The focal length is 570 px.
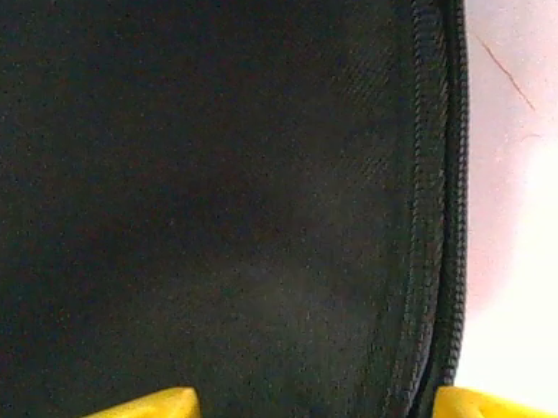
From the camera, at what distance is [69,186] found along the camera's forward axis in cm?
16.8

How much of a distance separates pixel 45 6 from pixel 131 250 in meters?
0.079

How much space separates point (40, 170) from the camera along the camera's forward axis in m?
0.169

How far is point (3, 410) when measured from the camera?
6.14 inches

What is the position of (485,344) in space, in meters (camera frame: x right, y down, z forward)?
(0.069, 0.045, 0.186)

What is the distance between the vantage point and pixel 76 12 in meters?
0.173

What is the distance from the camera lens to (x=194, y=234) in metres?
0.162

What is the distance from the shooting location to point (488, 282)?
0.188 metres

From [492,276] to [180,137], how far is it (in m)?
0.112

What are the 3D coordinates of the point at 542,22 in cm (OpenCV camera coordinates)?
(9.4, -6.7, 19.6)

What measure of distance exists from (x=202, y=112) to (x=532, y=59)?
118mm

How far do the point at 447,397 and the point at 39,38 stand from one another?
154 mm

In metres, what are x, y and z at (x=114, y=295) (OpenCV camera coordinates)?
(-0.046, 0.024, 0.162)

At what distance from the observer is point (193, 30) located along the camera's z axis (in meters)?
0.173

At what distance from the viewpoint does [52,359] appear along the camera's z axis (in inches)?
6.24

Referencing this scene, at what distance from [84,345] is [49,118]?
67 millimetres

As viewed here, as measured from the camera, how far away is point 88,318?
16.1cm

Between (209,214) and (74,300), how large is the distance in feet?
0.148
